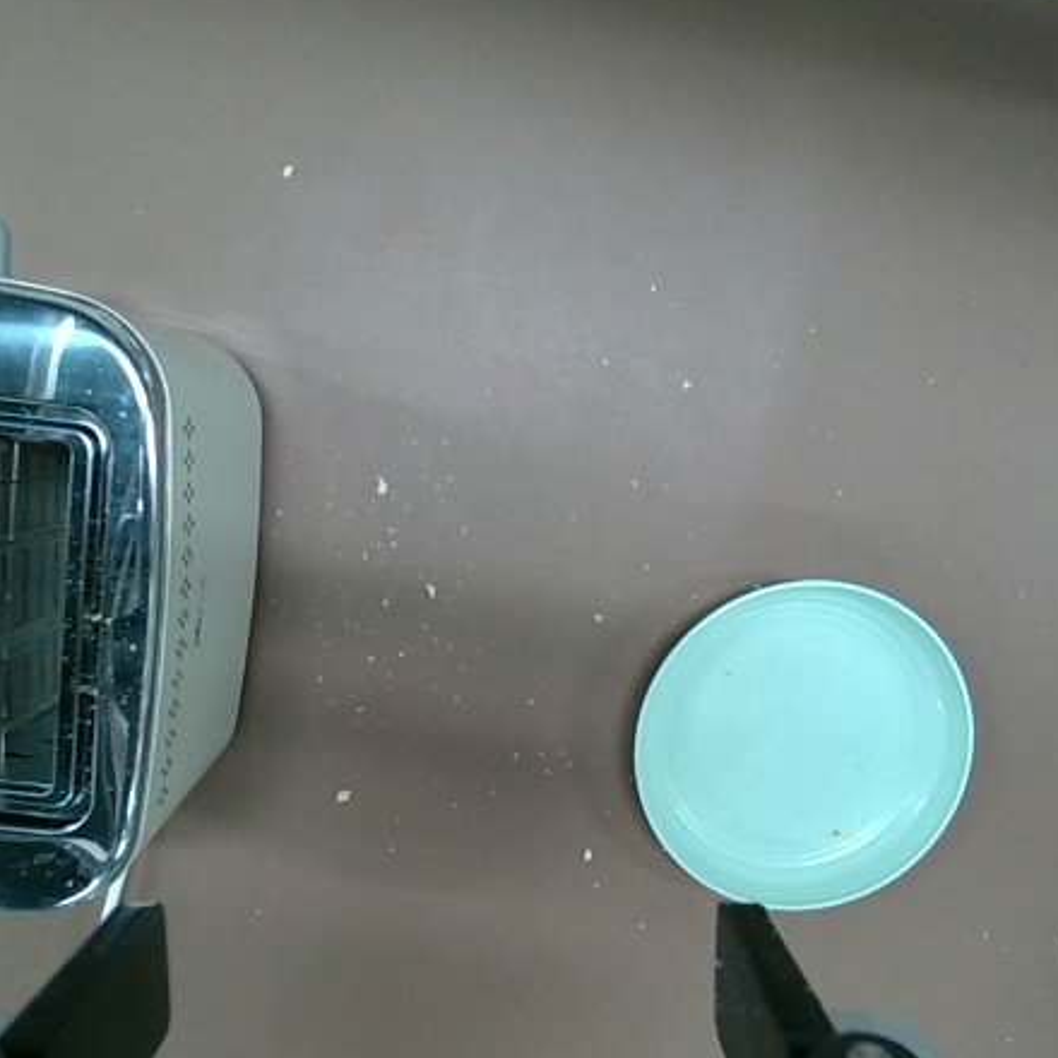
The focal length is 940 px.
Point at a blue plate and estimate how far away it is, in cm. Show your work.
Position in the image: (809, 734)
Edges: (636, 744), (972, 744)
Apparent span = 972 - 636 = 336 px
Physical span ≈ 19.9 cm
Depth = focal length · physical span / apparent span = 940 · 19.9 / 336 = 55.7 cm
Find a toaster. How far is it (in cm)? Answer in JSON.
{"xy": [80, 438], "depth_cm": 34.2}
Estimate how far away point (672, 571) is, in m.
0.54
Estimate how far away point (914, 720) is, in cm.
55.1
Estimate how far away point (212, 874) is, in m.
0.56
